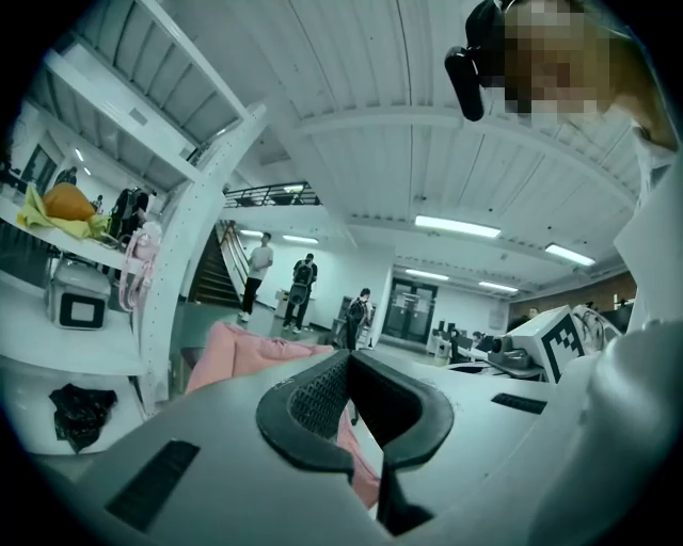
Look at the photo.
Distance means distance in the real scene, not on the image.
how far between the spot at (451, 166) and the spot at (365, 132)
1.07 meters
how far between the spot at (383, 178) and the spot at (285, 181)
3.74 meters
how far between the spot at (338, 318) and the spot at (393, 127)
3.85 meters
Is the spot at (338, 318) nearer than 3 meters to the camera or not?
No
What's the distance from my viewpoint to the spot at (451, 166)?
1.50 meters
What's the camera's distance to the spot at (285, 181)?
4.48 meters
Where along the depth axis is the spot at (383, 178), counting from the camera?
2.06 meters
